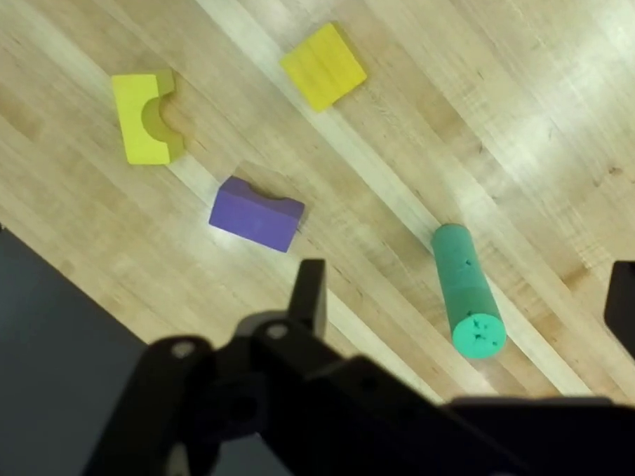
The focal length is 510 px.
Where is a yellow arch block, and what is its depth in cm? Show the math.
Position in the image: (139, 118)
Edge pixels: (141, 73), (155, 165)
Span in pixels = √((155 − 141)² + (165 − 73)²) = 93 px
Actual span ≈ 7.7 cm
Depth = focal length × actual span ÷ span in pixels = 510 × 7.7 ÷ 93 = 42.2 cm
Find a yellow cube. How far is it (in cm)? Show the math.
Position in the image: (324, 67)
Edge pixels: (304, 40), (344, 95)
Span in pixels = √((344 − 304)² + (95 − 40)²) = 68 px
Actual span ≈ 5.0 cm
Depth = focal length × actual span ÷ span in pixels = 510 × 5.0 ÷ 68 = 37.5 cm
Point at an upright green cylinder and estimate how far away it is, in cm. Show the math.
Position in the image: (464, 273)
Edge pixels: (443, 296), (489, 286)
Span in pixels = √((489 − 443)² + (296 − 286)²) = 47 px
Actual span ≈ 3.7 cm
Depth = focal length × actual span ÷ span in pixels = 510 × 3.7 ÷ 47 = 40.1 cm
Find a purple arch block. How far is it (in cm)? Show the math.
Position in the image: (257, 214)
Edge pixels: (215, 198), (298, 229)
Span in pixels = √((298 − 215)² + (229 − 198)²) = 89 px
Actual span ≈ 7.7 cm
Depth = focal length × actual span ÷ span in pixels = 510 × 7.7 ÷ 89 = 44.1 cm
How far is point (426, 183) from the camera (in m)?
0.484
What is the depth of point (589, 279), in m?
0.516
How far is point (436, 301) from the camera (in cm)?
53.3
